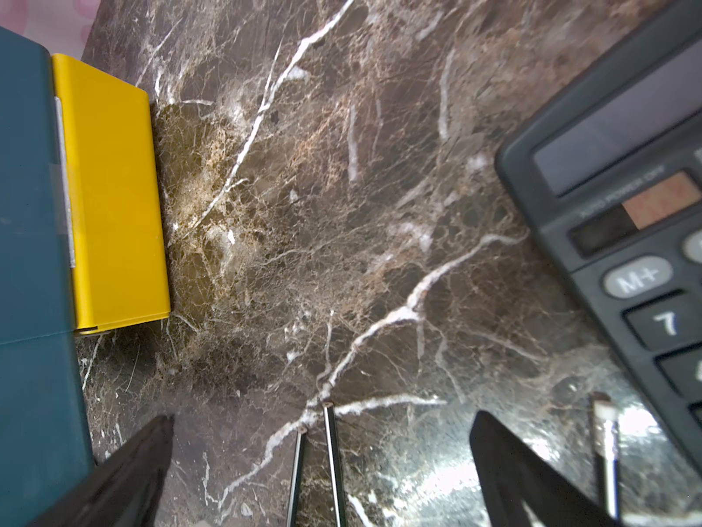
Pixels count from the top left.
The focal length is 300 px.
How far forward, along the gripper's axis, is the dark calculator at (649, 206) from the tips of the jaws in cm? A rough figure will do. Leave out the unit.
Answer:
3
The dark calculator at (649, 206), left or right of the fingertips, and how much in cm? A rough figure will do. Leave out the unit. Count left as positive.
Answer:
-11
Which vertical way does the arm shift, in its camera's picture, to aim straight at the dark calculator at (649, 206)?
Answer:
up
